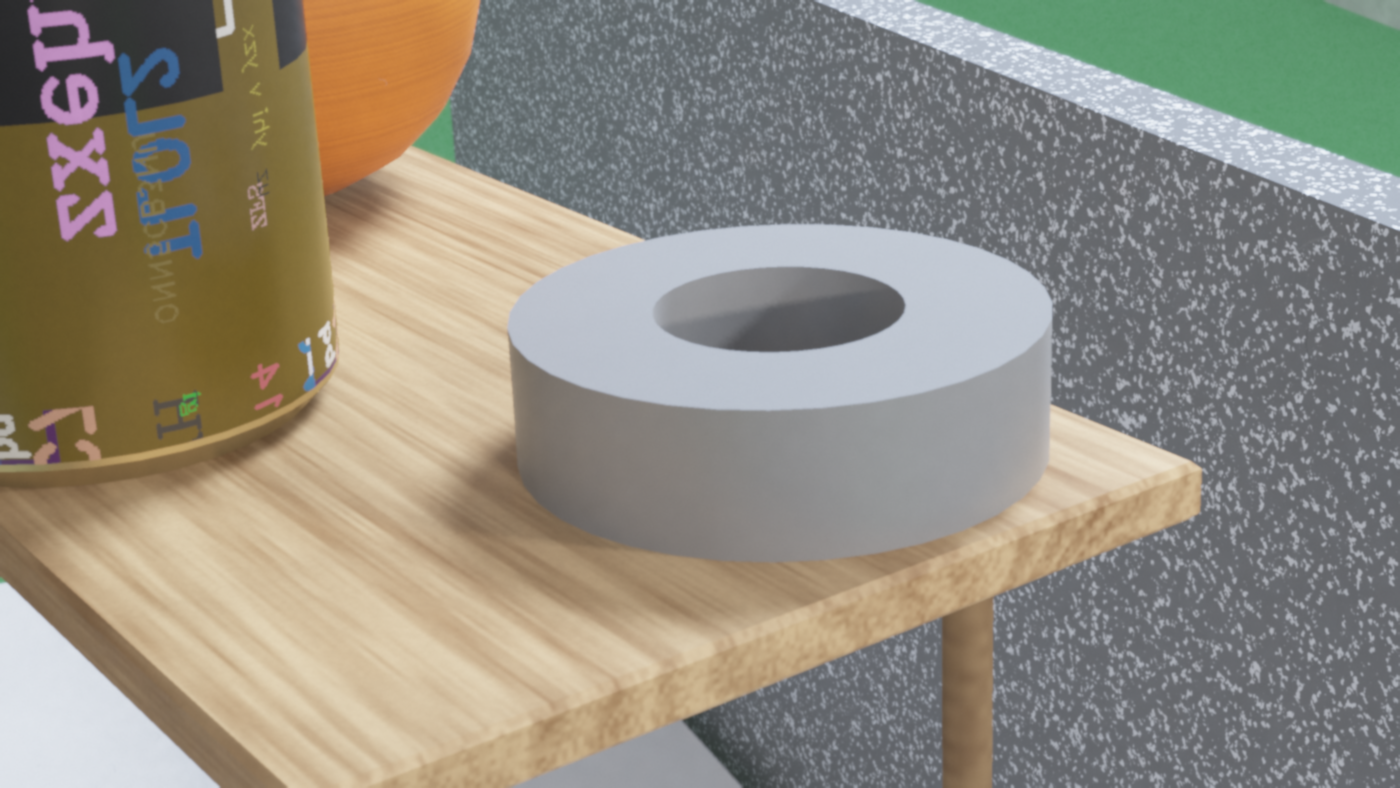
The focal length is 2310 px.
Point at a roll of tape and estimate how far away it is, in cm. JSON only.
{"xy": [782, 421], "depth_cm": 26.1}
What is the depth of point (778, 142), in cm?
60.9
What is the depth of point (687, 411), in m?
0.263
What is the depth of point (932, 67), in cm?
52.6
